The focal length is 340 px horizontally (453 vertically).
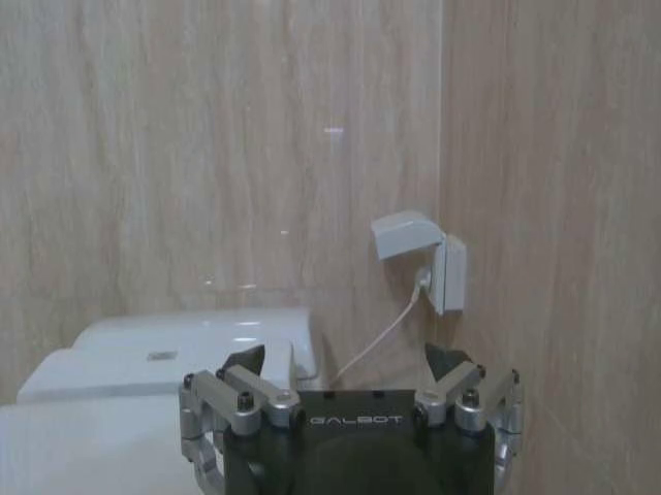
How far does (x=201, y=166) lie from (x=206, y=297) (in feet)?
0.692

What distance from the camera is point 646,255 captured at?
0.823 feet

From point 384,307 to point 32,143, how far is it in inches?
30.72

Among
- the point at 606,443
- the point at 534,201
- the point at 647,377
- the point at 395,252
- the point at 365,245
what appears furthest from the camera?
the point at 365,245

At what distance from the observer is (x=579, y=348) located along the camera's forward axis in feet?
1.039

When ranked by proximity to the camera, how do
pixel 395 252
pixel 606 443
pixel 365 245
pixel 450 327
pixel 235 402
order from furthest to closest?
pixel 365 245 > pixel 450 327 > pixel 395 252 > pixel 606 443 > pixel 235 402

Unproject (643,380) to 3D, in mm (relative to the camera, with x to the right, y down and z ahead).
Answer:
(239, 74, 254)

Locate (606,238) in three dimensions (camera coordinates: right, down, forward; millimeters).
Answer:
(237, -9, 286)

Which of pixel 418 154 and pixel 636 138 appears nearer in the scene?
pixel 636 138

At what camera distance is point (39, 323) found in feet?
2.391

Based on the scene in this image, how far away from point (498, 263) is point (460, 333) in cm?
17.0

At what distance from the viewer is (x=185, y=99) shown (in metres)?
0.669

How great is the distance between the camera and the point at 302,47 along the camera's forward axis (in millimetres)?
662

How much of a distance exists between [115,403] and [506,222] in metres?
0.540

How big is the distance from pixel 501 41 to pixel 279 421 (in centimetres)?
48.8

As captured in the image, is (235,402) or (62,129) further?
(62,129)

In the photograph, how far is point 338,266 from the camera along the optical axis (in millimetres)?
721

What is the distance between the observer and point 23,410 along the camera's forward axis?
1.385ft

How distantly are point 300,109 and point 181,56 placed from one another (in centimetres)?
24.6

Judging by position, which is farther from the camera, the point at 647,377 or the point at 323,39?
the point at 323,39

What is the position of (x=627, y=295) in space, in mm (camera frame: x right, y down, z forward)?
(238, 26, 267)

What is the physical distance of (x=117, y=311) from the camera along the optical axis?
72.9 cm

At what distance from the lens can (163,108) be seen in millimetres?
671
